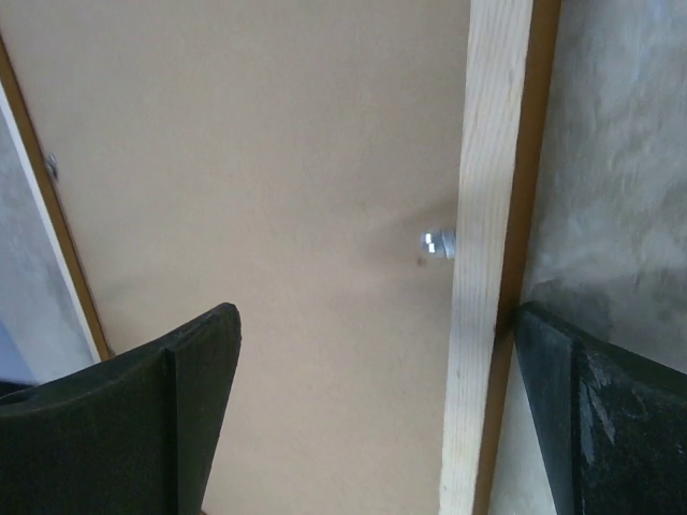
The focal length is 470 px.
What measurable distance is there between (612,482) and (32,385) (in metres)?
0.77

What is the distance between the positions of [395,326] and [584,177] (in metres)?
0.09

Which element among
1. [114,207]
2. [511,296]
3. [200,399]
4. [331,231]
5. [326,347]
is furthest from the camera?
[114,207]

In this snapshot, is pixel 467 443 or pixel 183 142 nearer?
pixel 467 443

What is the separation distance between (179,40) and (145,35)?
0.03 metres

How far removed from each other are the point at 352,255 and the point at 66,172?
0.802 feet

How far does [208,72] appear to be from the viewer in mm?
200

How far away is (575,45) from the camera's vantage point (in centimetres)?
11.0

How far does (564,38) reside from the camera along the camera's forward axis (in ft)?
0.36

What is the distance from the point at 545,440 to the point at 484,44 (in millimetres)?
104

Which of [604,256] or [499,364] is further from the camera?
[499,364]

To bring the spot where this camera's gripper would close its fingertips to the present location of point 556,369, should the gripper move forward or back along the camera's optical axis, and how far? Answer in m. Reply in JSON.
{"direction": "back", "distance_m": 0.039}

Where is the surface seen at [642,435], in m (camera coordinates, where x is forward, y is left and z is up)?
(0.073, -0.050, -0.030)

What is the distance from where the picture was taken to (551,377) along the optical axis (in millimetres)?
114

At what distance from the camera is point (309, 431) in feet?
0.85

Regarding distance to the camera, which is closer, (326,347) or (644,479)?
(644,479)

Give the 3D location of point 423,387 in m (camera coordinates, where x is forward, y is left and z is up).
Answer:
(0.188, -0.033, -0.053)

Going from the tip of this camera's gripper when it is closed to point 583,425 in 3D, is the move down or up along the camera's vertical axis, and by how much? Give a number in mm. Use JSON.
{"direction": "down", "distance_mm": 19}

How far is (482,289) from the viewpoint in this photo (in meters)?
0.14

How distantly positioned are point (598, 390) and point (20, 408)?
0.10 meters

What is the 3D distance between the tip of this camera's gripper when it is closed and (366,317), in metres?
0.05

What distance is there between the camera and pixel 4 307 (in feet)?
2.04

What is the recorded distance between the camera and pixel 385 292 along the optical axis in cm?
18.1

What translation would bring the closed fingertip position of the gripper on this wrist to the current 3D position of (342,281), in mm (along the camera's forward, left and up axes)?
(46, 11, 8)

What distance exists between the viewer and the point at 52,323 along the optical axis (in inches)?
20.18

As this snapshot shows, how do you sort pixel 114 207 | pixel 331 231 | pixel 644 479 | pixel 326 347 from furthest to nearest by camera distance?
pixel 114 207 > pixel 326 347 > pixel 331 231 > pixel 644 479

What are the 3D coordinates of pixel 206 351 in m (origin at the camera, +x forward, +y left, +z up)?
(0.122, 0.035, -0.024)
